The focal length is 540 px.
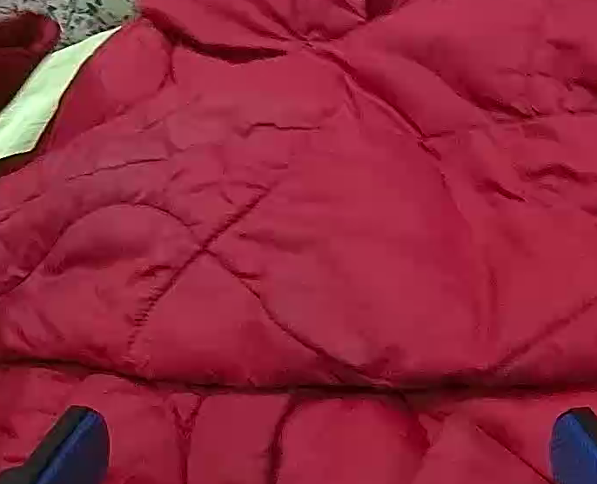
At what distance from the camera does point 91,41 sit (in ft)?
1.585

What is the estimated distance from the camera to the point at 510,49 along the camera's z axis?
0.186 meters

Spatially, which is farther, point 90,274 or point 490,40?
point 90,274

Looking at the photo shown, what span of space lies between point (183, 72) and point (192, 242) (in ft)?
0.498

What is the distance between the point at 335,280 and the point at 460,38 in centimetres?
11.0

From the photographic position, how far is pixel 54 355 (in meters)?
0.239

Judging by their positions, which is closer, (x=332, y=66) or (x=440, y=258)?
(x=440, y=258)

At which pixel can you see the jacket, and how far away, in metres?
[404, 182], 0.196 metres

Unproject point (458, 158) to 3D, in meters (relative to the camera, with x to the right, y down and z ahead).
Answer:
(0.061, -0.032, 0.198)

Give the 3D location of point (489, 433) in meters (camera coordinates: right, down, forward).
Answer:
(0.055, 0.056, 0.141)

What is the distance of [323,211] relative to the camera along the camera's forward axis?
7.78 inches

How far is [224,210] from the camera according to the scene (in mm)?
215

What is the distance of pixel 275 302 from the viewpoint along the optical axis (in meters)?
0.191

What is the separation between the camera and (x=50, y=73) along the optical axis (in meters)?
0.493

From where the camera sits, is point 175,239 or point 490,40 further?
point 175,239

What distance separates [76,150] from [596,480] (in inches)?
11.58

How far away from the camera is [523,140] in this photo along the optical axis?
0.182 meters

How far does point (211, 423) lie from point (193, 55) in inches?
9.09
